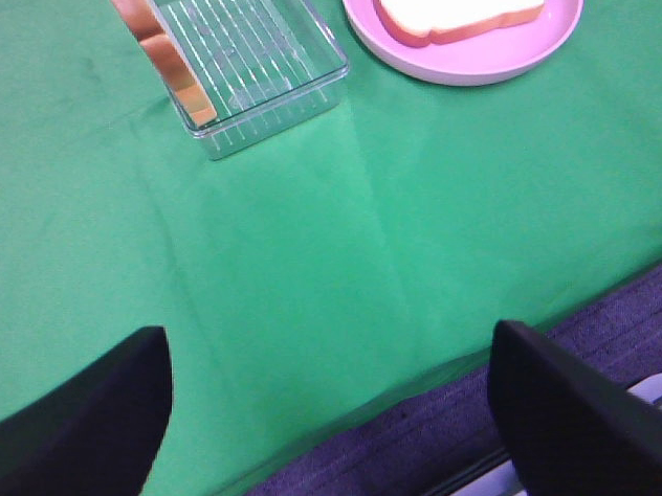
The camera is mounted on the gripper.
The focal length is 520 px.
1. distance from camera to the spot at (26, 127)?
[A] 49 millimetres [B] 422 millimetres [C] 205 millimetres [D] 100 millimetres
B
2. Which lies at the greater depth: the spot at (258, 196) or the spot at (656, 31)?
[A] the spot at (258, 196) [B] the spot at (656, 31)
B
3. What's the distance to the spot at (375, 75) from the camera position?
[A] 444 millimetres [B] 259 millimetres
A
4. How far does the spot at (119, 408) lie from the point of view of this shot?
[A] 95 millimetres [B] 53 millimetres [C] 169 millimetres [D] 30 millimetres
A
